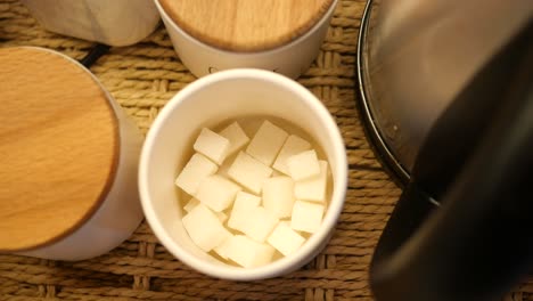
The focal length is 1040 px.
(1) Which is closer: the white porcelain container seen at x=214, y=112, the point at x=457, y=219?
Solution: the point at x=457, y=219
(2) Depth to the sugar cube seen at x=204, y=228, please.
Solution: approx. 0.519 m
(3) Estimate the camera's range to the point at x=215, y=50.
Solution: approx. 0.518 m
(4) How far away does the point at x=145, y=46 sit from the point where this was shot?
Solution: approx. 0.588 m
(5) distance camera the point at x=353, y=245
Solution: approx. 0.557 m
